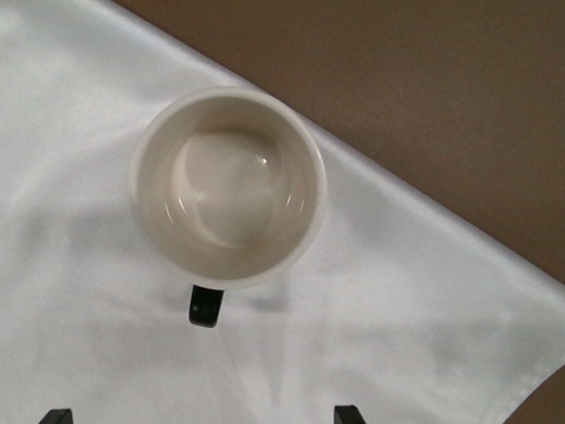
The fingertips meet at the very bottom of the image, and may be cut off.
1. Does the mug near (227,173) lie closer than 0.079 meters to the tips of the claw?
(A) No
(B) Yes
A
